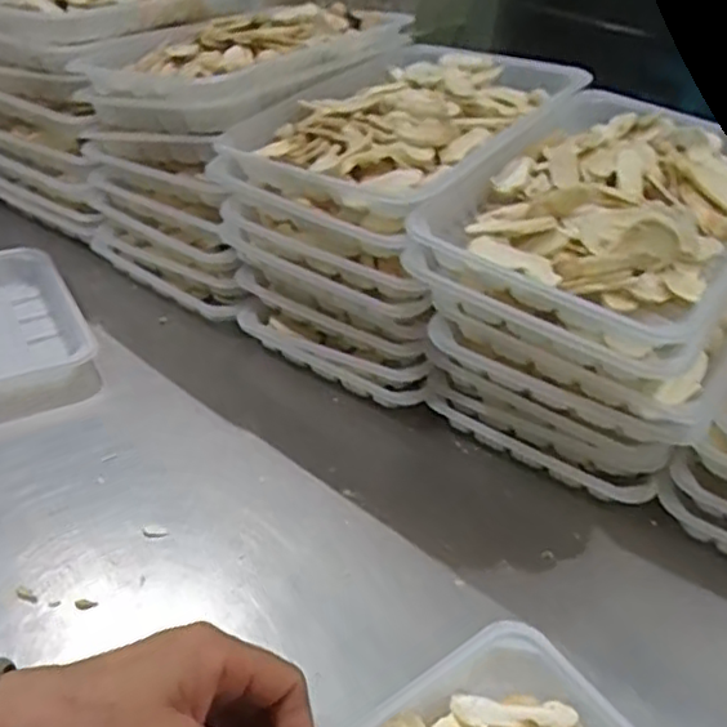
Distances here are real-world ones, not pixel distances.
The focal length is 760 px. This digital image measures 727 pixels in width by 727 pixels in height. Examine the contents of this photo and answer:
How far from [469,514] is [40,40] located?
1.479 ft

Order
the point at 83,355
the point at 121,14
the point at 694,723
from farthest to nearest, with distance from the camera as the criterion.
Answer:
the point at 121,14 > the point at 83,355 > the point at 694,723

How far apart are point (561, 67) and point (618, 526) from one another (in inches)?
12.67

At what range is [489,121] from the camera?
0.489m

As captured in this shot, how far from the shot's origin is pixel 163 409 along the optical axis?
51.8cm

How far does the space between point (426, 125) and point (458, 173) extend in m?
0.066

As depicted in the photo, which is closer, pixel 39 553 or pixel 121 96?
pixel 39 553

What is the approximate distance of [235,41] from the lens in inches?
22.50

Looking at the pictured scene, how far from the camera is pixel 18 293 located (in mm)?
591

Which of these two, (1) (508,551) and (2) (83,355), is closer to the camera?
(1) (508,551)

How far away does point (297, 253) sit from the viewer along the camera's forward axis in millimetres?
483

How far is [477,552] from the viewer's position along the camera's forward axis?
449 millimetres

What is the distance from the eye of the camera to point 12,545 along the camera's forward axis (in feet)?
1.384

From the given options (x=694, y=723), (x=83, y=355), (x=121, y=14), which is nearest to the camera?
(x=694, y=723)

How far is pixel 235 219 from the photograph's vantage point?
49.5cm

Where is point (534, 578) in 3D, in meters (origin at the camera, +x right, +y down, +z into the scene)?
(0.098, 0.123, 0.435)

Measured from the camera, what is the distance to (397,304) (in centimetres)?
47.0

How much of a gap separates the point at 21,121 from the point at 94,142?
102mm

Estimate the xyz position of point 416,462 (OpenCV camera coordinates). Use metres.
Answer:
(0.036, 0.066, 0.507)

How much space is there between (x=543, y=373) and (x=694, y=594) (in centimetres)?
15.4

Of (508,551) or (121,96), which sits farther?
(121,96)

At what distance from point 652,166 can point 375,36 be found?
0.794 feet

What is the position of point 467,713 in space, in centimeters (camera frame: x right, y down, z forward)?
(4.4, 15.0, 32.4)
